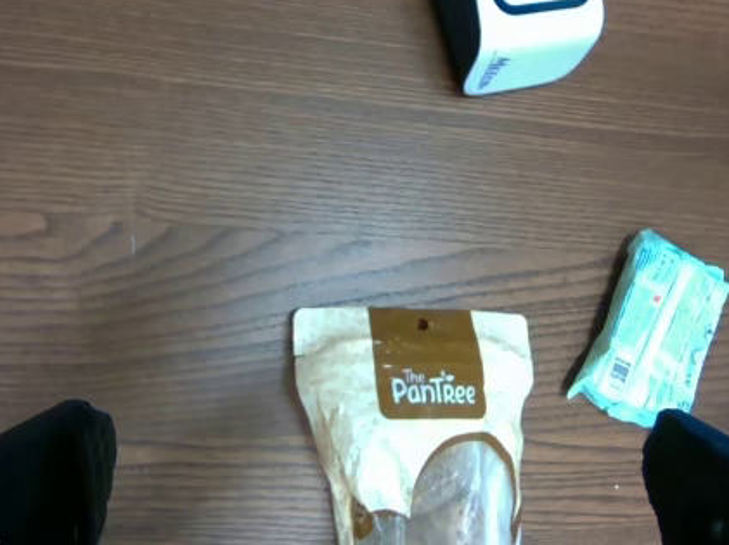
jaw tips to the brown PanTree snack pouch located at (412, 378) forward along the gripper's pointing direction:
0.177 m.
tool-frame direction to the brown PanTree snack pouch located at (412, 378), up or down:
Down.
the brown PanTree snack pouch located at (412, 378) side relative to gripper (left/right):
Right.
